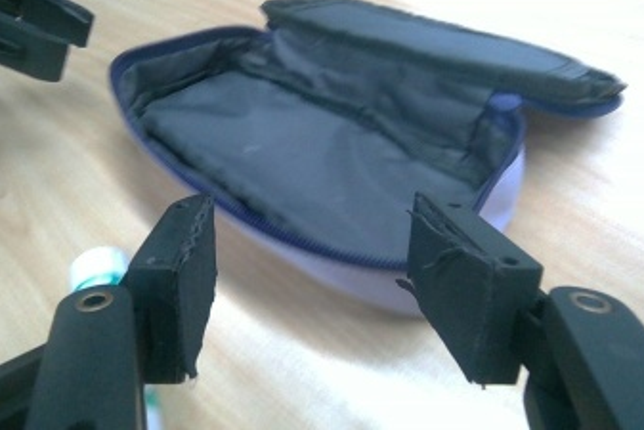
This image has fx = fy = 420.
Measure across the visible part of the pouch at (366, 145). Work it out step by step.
Real span ≈ 21.9 cm
Opposite edges: (113, 61), (515, 195)
Apparent span = √((515 − 113)² + (195 − 61)²) = 424 px
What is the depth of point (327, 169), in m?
0.219
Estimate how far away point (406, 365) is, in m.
0.156
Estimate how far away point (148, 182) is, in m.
0.238
